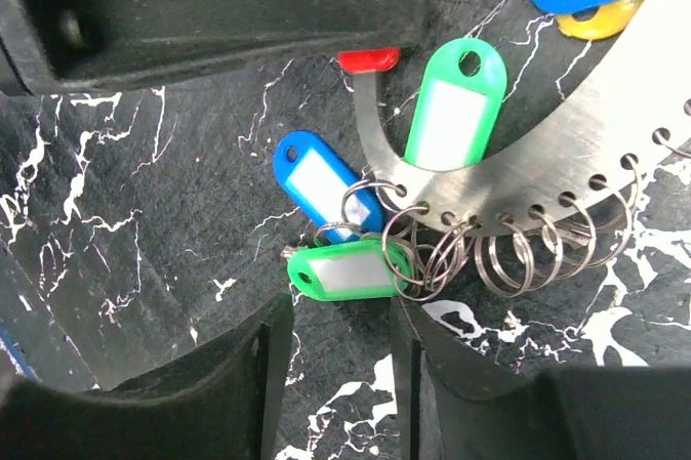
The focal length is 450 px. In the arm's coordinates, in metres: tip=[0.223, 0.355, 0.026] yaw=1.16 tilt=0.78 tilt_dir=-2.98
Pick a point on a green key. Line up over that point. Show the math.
Green key: pixel (338, 272)
Where the gripper would land: (346, 298)
Offset right in the picture ≈ -0.001 m
Offset up in the picture ≈ 0.010 m
Picture right, in the arm's axes = (cos(yaw), sin(yaw)) = (cos(1.16), sin(1.16)) = (0.399, 0.917)
Picture up, in the arm's axes = (-sin(yaw), cos(yaw)) = (-0.917, 0.399)
Move = offset right × picture right + offset up × picture up = -0.001 × (0.399, 0.917) + 0.010 × (-0.917, 0.399) = (-0.010, 0.003) m
Goal = tip + move = (0.223, 0.355) + (-0.010, 0.003) = (0.213, 0.358) m
Length of the move = √((-0.010)² + 0.003²) = 0.010 m
Lined up before the move (within 0.02 m)? 0.010 < 0.02, so yes
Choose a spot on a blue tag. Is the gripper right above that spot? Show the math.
Blue tag: pixel (315, 176)
Where the gripper would land: (346, 298)
Offset right in the picture ≈ -0.011 m
Offset up in the picture ≈ 0.041 m
Picture right, in the arm's axes = (cos(yaw), sin(yaw)) = (cos(1.16), sin(1.16)) = (0.399, 0.917)
Picture up, in the arm's axes = (-sin(yaw), cos(yaw)) = (-0.917, 0.399)
Move = offset right × picture right + offset up × picture up = -0.011 × (0.399, 0.917) + 0.041 × (-0.917, 0.399) = (-0.042, 0.006) m
Goal = tip + move = (0.223, 0.355) + (-0.042, 0.006) = (0.181, 0.361) m
Length of the move = √((-0.042)² + 0.006²) = 0.042 m
Lined up (within 0.02 m)? 0.042 ≥ 0.02, so no
